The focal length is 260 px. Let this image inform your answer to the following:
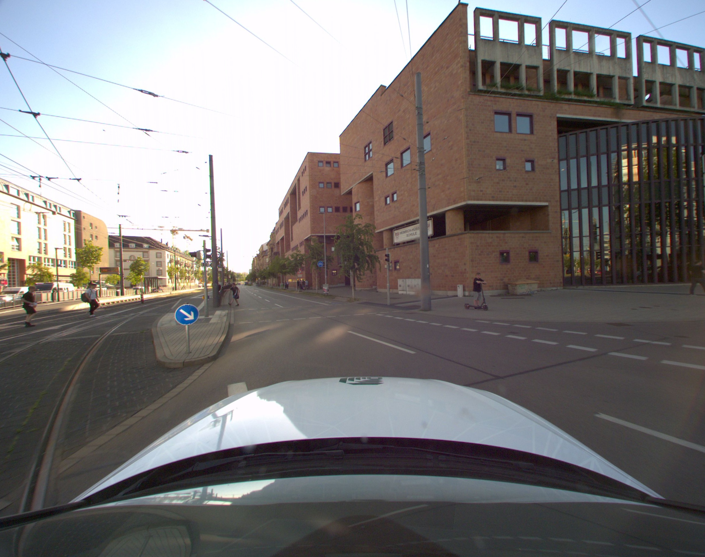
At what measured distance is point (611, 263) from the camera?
757 inches

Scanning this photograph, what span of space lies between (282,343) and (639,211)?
25.9 metres

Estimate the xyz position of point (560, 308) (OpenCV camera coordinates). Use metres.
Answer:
(9.09, 1.38, 11.80)

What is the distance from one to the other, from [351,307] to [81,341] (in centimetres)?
1238

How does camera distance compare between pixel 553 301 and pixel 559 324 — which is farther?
pixel 553 301

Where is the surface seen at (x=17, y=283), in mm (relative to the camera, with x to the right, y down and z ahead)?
(-58418, 1139, 45285)

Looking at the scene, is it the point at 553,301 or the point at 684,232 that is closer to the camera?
the point at 553,301

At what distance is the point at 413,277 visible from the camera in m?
23.5

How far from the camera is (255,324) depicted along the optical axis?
34.6 feet

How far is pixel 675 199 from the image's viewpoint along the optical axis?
18.6 meters

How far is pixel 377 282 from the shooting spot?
28863mm

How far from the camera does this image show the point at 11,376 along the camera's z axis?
5.05m

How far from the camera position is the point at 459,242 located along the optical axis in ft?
61.8

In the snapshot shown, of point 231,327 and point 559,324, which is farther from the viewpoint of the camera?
point 231,327

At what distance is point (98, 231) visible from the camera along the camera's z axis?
69021mm

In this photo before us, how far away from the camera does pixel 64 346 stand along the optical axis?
7.62 m

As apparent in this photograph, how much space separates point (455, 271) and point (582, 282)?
9.71 meters

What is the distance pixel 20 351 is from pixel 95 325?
18.7 ft

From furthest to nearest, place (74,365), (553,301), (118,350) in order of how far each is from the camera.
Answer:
(553,301) > (118,350) > (74,365)

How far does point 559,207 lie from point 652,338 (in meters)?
16.7

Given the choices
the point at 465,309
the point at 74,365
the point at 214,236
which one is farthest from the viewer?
the point at 214,236

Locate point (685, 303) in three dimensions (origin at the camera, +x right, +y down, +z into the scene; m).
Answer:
(14.53, 1.14, 11.67)

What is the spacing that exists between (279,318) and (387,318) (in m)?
5.03
